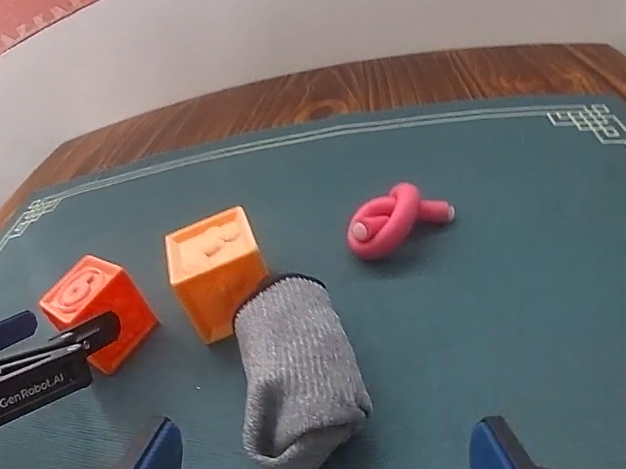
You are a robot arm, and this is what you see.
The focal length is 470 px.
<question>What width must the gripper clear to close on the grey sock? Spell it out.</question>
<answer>Five centimetres</answer>
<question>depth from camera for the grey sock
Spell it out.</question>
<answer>Nineteen centimetres</answer>
